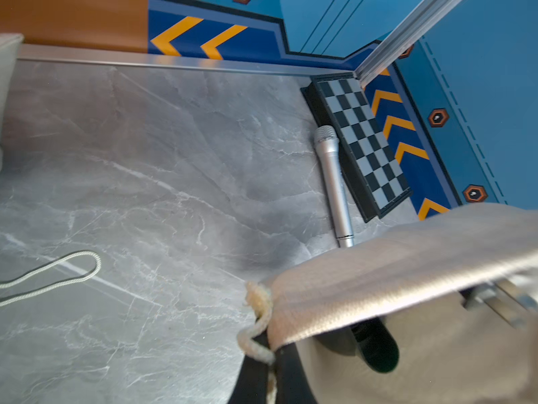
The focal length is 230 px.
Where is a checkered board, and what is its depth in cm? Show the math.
Position in the image: (377, 182)
Edges: (324, 75), (390, 209)
Size in the image = sqrt((390 - 324)^2 + (209 - 75)^2) = 149 px
Actual size: about 31.4 cm
Distance = focal length * actual size / size in the image = 230 * 31.4 / 149 = 48.5 cm
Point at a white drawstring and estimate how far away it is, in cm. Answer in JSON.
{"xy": [4, 285], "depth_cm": 21.7}
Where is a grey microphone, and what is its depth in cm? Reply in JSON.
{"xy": [327, 143], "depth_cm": 44.3}
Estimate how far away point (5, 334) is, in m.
0.210
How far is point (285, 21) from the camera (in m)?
0.432
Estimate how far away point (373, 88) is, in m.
0.691
